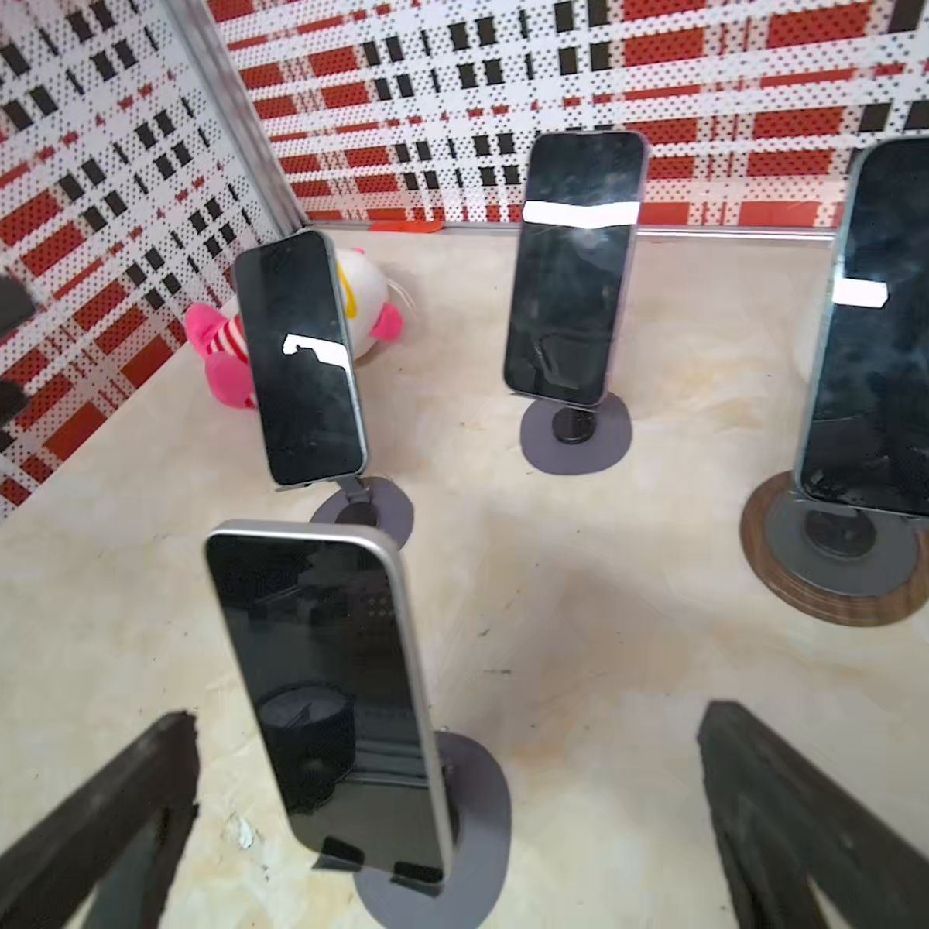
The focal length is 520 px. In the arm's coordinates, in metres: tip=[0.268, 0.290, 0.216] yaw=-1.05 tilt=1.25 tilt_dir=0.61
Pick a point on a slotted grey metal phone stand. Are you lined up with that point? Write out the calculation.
Slotted grey metal phone stand: pixel (572, 440)
Going straight down, the gripper lands at: (564, 895)
Error right in the image ≈ 0.048 m
Error up in the image ≈ 0.245 m
Image right, in the arm's axes = (cos(yaw), sin(yaw)) = (cos(-1.05), sin(-1.05)) = (0.498, -0.867)
Image up, in the arm's axes = (-sin(yaw), cos(yaw)) = (0.867, 0.498)
Move = error right * image right + error up * image up = 0.048 * (0.498, -0.867) + 0.245 * (0.867, 0.498) = (0.236, 0.080) m
Goal = tip + move = (0.268, 0.290) + (0.236, 0.080) = (0.504, 0.370) m
Length of the move = sqrt(0.236^2 + 0.080^2) = 0.249 m
Lined up (within 0.02 m)? 0.249 >= 0.02, so no
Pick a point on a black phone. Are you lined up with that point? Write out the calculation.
Black phone: pixel (288, 285)
Going straight down, the gripper lands at: (564, 895)
Error right in the image ≈ -0.113 m
Error up in the image ≈ 0.276 m
Image right, in the arm's axes = (cos(yaw), sin(yaw)) = (cos(-1.05), sin(-1.05)) = (0.498, -0.867)
Image up, in the arm's axes = (-sin(yaw), cos(yaw)) = (0.867, 0.498)
Move = error right * image right + error up * image up = -0.113 * (0.498, -0.867) + 0.276 * (0.867, 0.498) = (0.183, 0.235) m
Goal = tip + move = (0.268, 0.290) + (0.183, 0.235) = (0.451, 0.525) m
Length of the move = sqrt(0.183^2 + 0.235^2) = 0.298 m
Lined up (within 0.02 m)? 0.298 >= 0.02, so no
